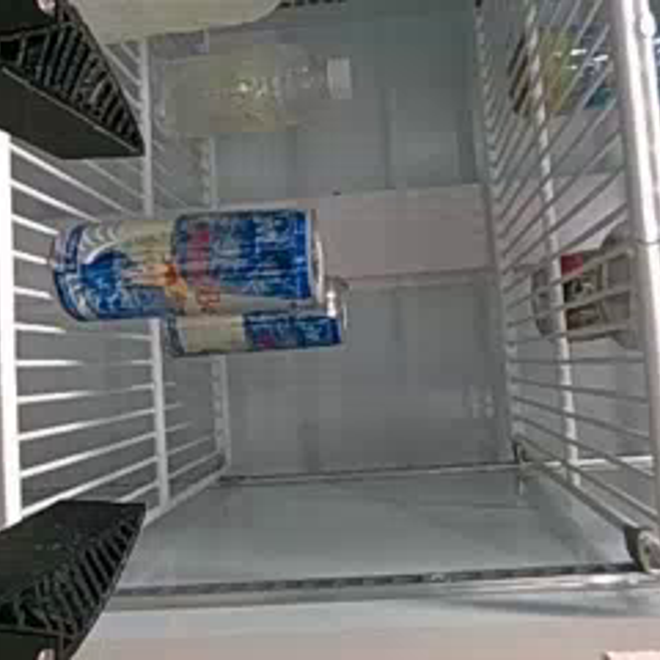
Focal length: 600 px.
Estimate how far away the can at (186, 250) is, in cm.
30.6
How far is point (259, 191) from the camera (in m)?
0.615
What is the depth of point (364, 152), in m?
0.611
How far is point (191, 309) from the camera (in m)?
0.310
